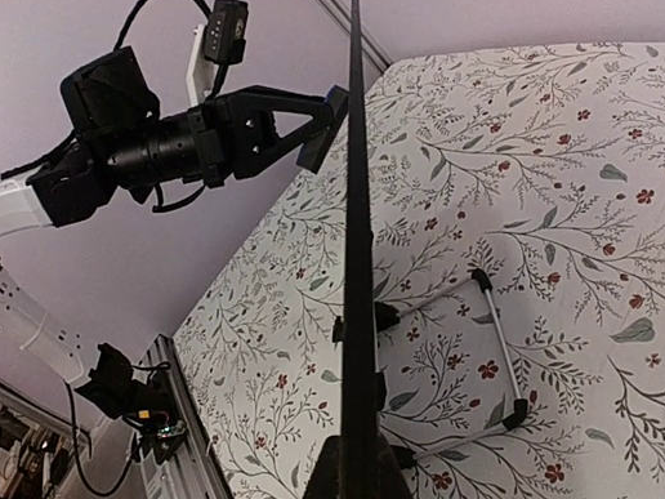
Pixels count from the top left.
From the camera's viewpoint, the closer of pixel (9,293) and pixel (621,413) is pixel (621,413).
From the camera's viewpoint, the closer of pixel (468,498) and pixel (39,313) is pixel (468,498).
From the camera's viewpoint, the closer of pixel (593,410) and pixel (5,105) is pixel (593,410).
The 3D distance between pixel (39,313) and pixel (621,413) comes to 63.0 cm.
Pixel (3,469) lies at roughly 104.0 cm from the camera.
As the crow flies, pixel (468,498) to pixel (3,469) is 150.7 cm.
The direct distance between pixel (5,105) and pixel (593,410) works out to 88.1 cm.
